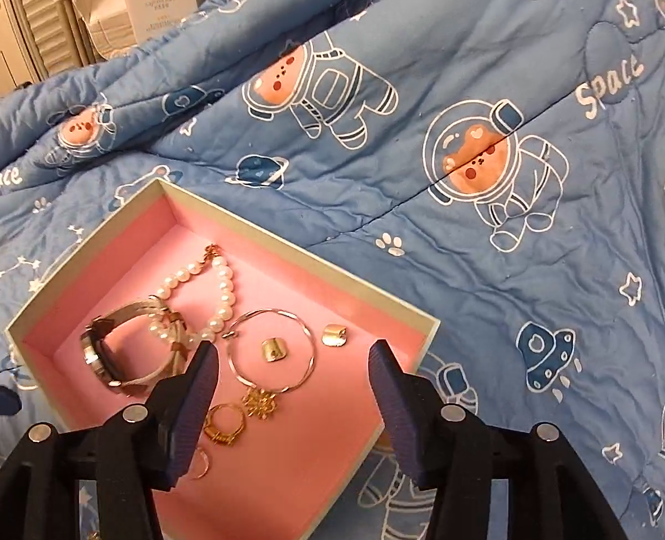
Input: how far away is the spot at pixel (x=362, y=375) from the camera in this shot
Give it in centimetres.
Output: 18.8 centimetres.
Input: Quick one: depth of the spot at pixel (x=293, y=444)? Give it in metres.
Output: 0.164 metres.
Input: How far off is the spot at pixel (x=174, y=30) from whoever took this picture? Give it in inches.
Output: 10.3 inches.
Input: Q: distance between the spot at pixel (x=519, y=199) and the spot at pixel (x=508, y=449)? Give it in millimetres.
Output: 177 millimetres.
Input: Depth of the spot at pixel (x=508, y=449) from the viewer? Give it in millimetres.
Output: 69 millimetres.
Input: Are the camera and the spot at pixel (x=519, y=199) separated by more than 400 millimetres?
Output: No.
